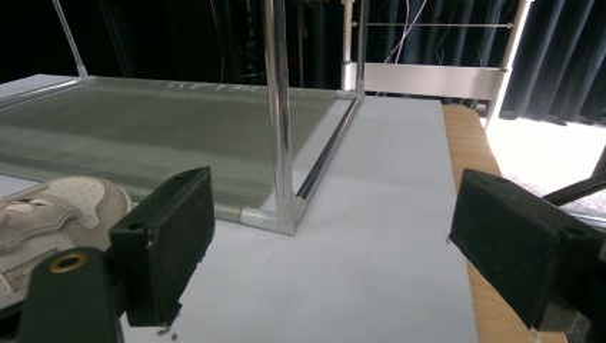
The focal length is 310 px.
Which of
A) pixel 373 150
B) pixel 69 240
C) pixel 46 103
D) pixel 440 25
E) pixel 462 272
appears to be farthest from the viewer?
pixel 440 25

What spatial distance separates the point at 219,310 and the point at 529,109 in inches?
78.61

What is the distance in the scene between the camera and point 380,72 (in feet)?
4.75

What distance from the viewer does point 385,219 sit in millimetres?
203

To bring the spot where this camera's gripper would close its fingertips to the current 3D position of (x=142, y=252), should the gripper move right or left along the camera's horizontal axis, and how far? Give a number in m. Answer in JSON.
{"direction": "left", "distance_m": 0.040}

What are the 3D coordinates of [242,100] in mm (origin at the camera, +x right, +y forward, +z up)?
(-81, 416, 94)

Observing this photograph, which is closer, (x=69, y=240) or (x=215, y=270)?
(x=69, y=240)

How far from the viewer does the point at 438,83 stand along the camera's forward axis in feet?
4.55

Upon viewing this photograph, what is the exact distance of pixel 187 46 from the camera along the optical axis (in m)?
1.62

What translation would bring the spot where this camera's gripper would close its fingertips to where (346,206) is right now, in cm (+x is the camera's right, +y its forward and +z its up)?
(2.2, 10.3, -1.8)

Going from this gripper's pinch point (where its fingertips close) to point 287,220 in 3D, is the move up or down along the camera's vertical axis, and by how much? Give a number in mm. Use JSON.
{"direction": "down", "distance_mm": 24}

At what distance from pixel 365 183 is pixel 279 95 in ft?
0.37

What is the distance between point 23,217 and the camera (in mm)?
127

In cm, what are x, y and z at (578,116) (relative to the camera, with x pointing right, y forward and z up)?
(145.6, 162.9, 28.9)

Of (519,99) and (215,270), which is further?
(519,99)

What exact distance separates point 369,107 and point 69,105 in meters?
0.41

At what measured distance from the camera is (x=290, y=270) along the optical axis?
168mm

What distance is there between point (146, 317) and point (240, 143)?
0.812 ft

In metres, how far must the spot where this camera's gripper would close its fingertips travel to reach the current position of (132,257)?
0.07

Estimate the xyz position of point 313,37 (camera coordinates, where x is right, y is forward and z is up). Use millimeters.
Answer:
(60, 1668, 717)

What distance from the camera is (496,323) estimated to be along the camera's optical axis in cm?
13.9

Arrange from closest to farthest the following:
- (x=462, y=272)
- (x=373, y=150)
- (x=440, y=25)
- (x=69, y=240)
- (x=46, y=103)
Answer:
(x=69, y=240) < (x=462, y=272) < (x=373, y=150) < (x=46, y=103) < (x=440, y=25)

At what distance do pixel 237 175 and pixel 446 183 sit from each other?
0.16m

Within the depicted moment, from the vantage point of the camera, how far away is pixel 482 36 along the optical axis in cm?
155.8

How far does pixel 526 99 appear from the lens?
159.1 cm

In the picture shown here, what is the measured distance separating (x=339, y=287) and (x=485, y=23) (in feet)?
6.01

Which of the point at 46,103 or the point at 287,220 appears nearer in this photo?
the point at 287,220
